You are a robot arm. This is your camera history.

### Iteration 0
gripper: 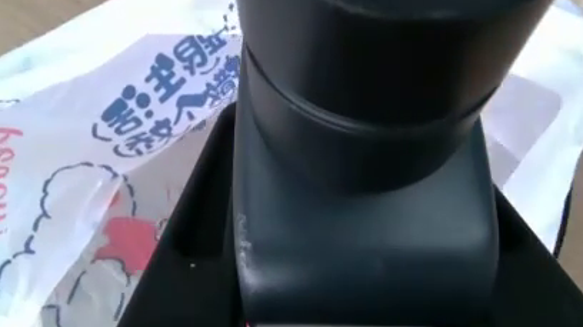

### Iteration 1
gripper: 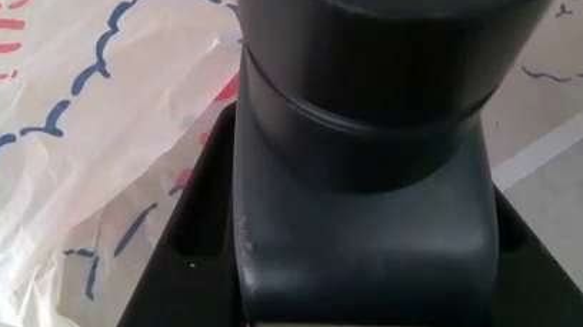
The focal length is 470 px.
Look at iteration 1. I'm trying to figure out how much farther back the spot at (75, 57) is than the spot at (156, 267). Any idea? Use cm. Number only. 4.7
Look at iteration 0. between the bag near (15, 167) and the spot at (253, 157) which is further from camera bag near (15, 167)
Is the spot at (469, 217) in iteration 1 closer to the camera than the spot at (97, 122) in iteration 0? Yes.
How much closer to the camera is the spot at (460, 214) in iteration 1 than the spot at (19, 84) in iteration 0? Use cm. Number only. 12.4
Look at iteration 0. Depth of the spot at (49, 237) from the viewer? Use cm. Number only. 29.1
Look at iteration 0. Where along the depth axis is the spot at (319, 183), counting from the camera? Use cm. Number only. 7.1
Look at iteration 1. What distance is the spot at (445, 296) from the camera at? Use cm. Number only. 7.1
